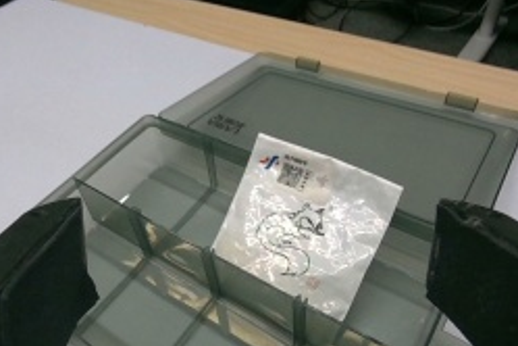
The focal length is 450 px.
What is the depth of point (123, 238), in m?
0.27
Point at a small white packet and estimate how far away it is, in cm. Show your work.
Pixel: (308, 215)
Opposite edges: (235, 196), (373, 254)
Span in pixels = √((373 − 235)² + (254 − 196)²) = 150 px
Actual span ≈ 7.5 cm
Depth = focal length × actual span / span in pixels = 450 × 7.5 / 150 = 22.5 cm
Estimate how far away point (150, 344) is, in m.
0.22
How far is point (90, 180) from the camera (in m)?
0.26
